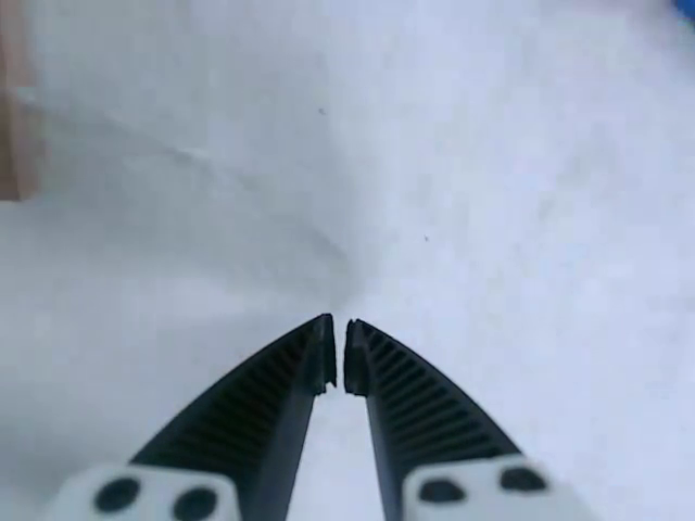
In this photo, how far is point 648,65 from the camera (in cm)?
9.4

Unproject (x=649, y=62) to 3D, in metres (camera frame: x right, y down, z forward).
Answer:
(0.056, -0.038, 0.094)

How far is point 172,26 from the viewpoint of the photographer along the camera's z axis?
0.09m

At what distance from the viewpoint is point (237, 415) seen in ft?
0.30

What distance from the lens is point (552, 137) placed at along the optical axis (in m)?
0.10

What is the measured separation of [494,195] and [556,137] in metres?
0.02

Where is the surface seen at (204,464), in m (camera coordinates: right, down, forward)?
(-0.025, 0.033, 0.080)

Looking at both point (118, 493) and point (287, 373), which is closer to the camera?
point (118, 493)

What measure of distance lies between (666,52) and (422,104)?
0.05 meters

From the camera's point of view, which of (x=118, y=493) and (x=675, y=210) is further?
(x=675, y=210)

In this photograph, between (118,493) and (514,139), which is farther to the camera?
(514,139)

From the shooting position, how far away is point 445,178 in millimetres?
106

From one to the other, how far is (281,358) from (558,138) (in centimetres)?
7.4

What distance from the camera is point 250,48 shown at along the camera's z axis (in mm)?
94

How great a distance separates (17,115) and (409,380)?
0.330ft

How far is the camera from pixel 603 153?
0.10 metres

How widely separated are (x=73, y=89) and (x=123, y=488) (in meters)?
0.08

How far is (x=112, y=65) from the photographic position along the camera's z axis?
0.10 metres

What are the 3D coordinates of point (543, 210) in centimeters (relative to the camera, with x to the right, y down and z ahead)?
(4.1, -1.1, 10.9)

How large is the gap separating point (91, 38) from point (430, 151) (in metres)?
0.07

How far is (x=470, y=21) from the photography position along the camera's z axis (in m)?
0.09
